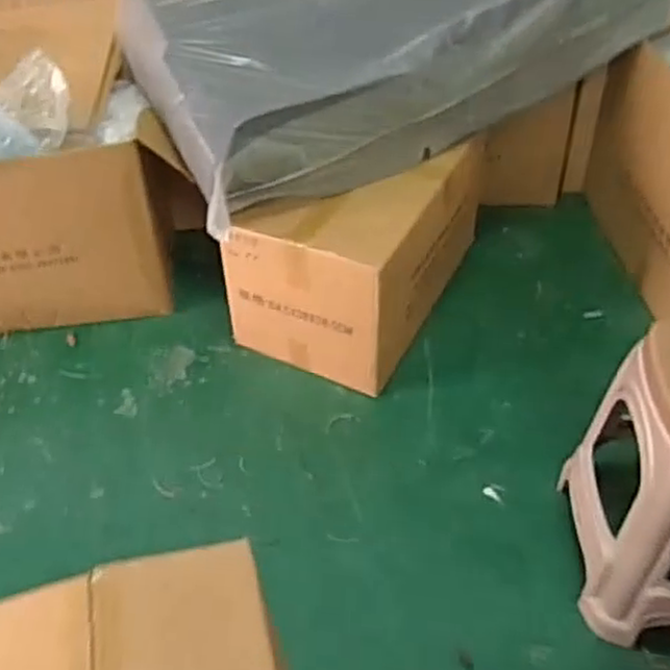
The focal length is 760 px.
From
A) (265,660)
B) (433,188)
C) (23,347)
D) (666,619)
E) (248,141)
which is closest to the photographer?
(265,660)

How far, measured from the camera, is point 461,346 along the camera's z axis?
179.6cm

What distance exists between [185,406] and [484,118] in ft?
3.034

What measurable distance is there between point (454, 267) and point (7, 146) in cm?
109.4

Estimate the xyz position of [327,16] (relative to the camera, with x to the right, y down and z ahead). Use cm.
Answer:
(-1.9, -74.3, 171.5)

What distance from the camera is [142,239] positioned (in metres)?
1.714

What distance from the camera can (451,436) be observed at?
1.627 metres

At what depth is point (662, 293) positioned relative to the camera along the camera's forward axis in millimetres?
1767

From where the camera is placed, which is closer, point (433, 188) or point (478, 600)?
point (478, 600)

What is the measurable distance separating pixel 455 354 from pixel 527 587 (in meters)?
0.564

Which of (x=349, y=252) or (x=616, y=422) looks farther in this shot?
(x=349, y=252)

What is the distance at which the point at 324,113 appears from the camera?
58.58 inches

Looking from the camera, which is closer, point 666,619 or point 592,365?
point 666,619

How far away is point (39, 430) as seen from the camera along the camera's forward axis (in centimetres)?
163.3

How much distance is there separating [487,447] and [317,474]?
1.142ft

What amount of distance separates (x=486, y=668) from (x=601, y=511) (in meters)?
0.320

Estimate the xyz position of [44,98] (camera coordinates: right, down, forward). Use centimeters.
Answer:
(-62.0, -50.4, 152.2)

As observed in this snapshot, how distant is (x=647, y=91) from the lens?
179.5 cm

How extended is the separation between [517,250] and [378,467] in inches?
30.20

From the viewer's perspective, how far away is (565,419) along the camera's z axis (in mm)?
1615

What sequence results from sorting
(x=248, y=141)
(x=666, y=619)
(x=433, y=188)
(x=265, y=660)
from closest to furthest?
(x=265, y=660) < (x=666, y=619) < (x=248, y=141) < (x=433, y=188)

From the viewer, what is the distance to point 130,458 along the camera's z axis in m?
1.595

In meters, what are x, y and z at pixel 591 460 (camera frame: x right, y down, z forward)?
(0.437, 0.212, 1.384)
